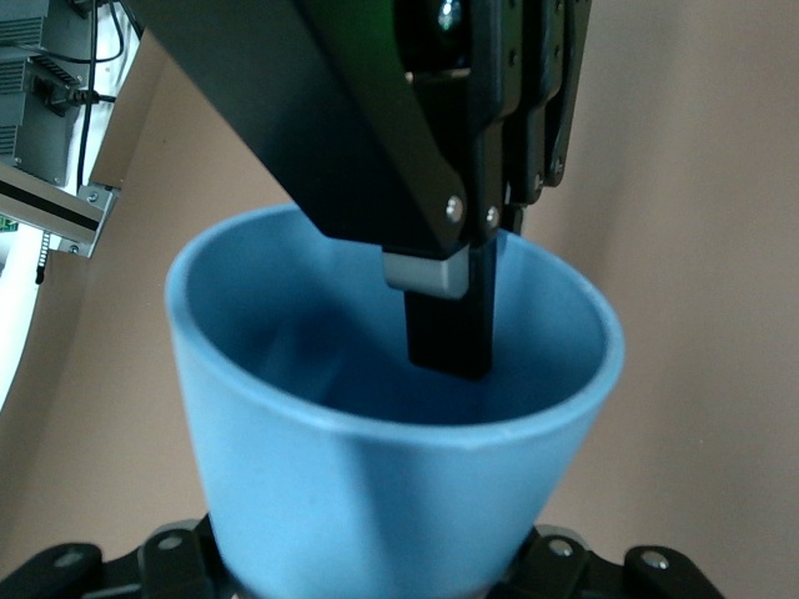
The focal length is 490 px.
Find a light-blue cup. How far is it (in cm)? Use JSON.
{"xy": [365, 474], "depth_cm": 7.8}
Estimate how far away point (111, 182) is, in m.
0.507
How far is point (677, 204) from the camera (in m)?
0.429
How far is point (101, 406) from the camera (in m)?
0.463
